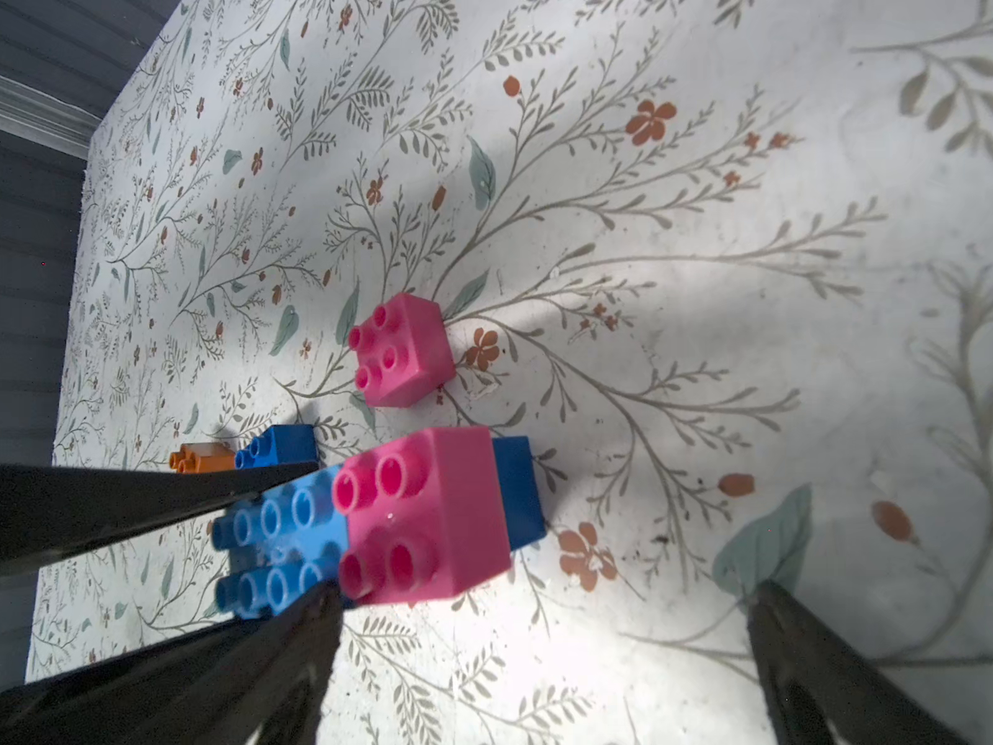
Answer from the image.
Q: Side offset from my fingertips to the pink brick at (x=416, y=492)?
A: 3 centimetres to the left.
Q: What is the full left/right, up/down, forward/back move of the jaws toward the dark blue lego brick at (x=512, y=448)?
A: 1 centimetre to the left / 1 centimetre up / 4 centimetres forward.
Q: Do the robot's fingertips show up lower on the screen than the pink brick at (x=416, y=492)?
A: Yes.
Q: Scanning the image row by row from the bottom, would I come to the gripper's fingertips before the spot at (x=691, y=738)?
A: No.
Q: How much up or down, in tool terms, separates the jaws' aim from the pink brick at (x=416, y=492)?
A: 3 centimetres up.
